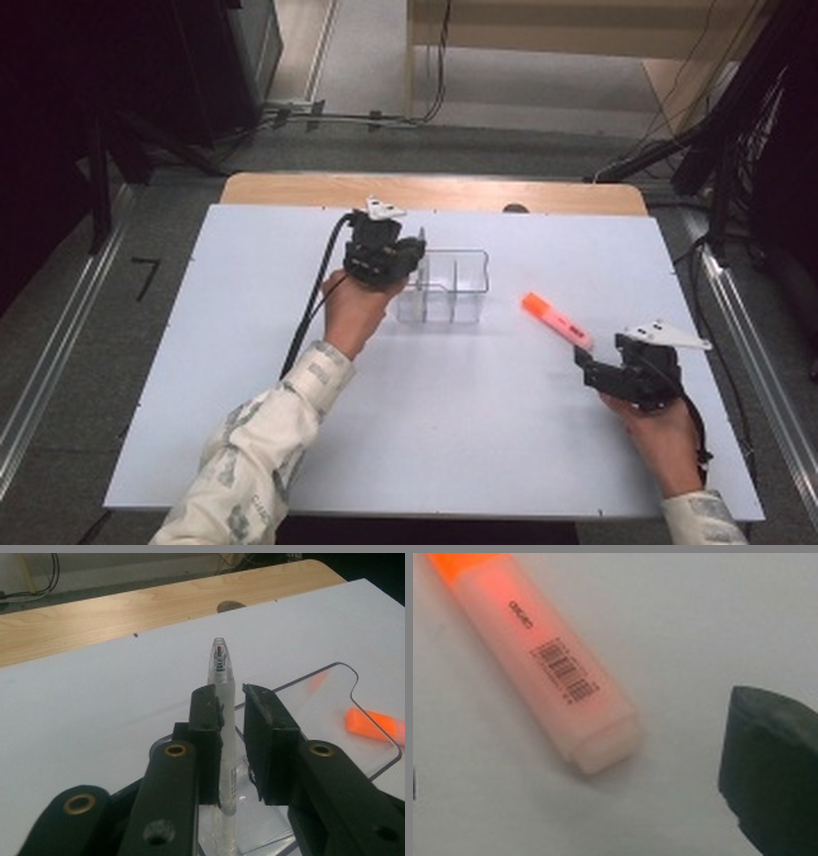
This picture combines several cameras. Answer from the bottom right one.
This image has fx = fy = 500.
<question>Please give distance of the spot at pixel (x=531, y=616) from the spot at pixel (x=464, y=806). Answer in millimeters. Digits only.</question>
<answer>62</answer>
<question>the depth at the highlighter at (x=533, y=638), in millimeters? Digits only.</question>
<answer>151</answer>
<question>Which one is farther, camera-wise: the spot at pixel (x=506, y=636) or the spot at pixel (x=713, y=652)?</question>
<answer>spot at pixel (x=713, y=652)</answer>
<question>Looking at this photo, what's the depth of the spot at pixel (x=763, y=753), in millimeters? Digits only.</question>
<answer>88</answer>
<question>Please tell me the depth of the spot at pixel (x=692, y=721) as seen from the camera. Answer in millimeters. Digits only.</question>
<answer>160</answer>
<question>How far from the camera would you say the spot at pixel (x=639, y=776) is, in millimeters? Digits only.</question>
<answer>147</answer>
